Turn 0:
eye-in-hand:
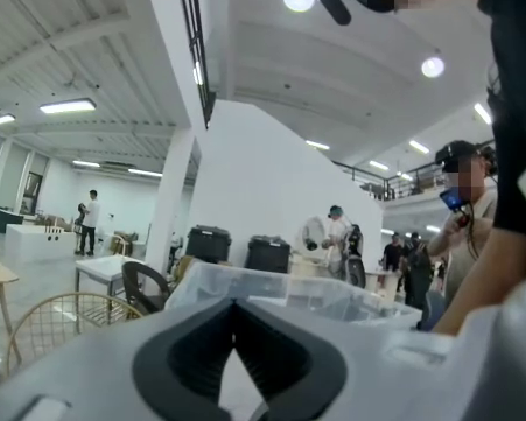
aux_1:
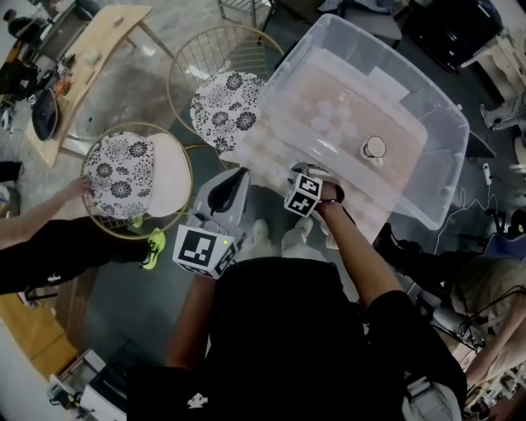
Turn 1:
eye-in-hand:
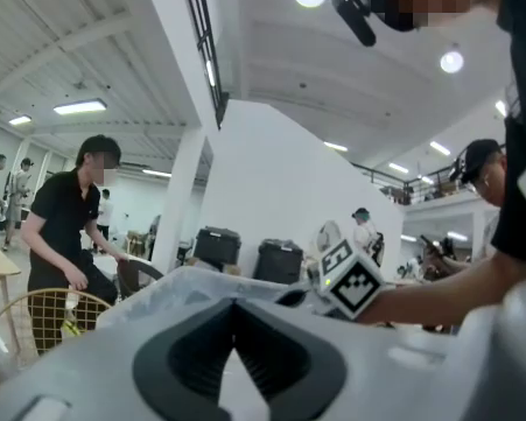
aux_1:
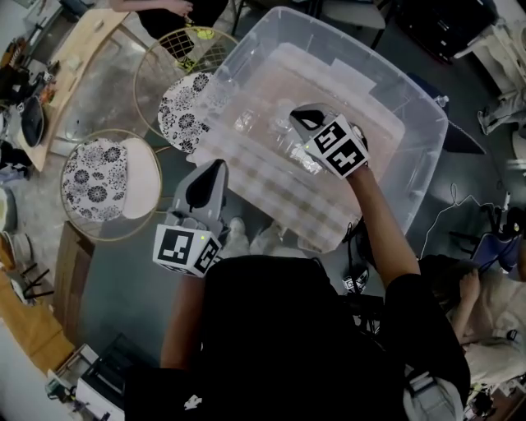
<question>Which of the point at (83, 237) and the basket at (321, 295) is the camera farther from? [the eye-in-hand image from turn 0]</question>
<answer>The point at (83, 237).</answer>
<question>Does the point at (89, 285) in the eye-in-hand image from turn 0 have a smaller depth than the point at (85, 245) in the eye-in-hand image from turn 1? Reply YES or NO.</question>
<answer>YES.</answer>
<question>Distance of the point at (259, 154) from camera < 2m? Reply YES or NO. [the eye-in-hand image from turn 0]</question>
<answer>NO.</answer>
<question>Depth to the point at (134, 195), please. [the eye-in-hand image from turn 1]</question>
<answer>4.66m.</answer>
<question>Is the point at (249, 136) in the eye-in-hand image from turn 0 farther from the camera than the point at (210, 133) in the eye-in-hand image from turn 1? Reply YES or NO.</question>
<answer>YES.</answer>
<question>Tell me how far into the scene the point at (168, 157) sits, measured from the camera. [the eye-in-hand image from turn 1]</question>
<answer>4.03m.</answer>
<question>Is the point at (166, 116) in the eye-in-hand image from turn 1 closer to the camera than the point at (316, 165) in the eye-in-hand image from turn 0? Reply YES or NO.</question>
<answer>YES.</answer>
